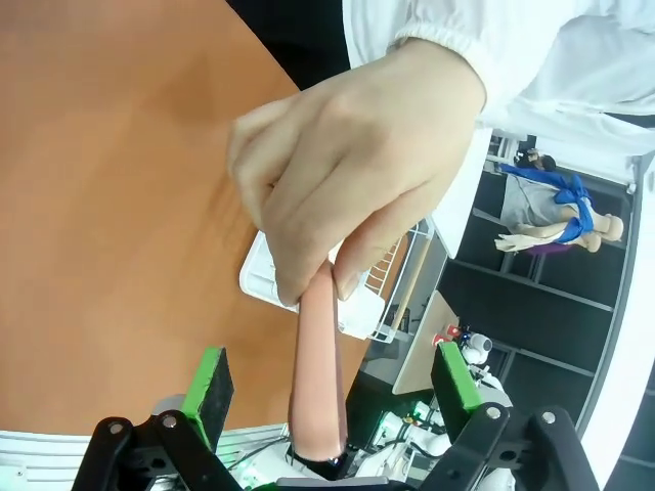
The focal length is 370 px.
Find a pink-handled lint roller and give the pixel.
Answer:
(315, 339)

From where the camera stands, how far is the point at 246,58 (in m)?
0.452

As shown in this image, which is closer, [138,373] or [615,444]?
[138,373]

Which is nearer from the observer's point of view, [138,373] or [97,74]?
[97,74]

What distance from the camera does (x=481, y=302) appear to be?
4555 mm

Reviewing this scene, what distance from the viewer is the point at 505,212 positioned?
2.036 metres

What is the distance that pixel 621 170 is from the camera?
3764 millimetres

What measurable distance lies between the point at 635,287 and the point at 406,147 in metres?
5.085

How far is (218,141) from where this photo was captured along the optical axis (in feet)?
1.512

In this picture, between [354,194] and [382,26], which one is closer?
[354,194]

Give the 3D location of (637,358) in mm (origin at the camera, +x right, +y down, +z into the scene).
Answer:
(3827, 1323, 3264)

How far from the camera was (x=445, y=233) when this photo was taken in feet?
4.434

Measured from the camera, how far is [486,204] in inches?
103.32

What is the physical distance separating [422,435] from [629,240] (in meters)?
4.153

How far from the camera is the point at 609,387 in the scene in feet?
11.069

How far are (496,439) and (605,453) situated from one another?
5156 millimetres

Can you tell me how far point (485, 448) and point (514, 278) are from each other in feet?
16.272

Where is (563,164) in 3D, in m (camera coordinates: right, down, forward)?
(3.274, -1.204, 4.304)
